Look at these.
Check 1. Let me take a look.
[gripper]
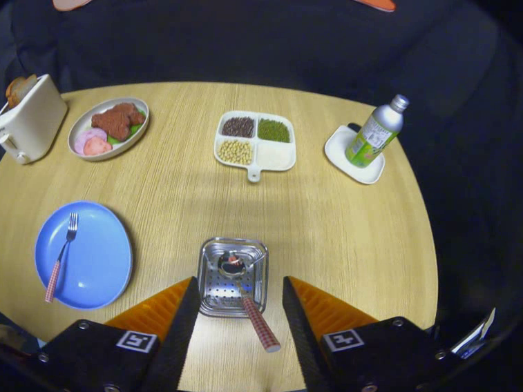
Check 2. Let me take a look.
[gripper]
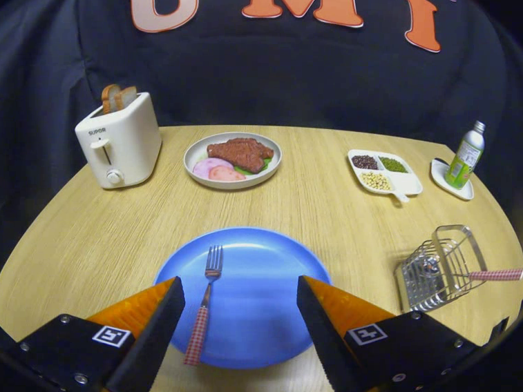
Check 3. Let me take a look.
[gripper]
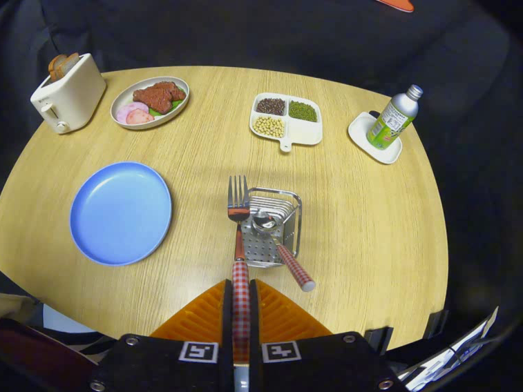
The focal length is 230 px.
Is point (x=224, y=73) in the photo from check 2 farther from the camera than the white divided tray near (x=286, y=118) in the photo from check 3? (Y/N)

Y

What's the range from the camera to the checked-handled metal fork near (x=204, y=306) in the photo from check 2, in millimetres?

202 mm

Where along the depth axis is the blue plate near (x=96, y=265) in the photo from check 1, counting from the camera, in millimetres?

266 mm

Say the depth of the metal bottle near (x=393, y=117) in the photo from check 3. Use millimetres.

348 mm

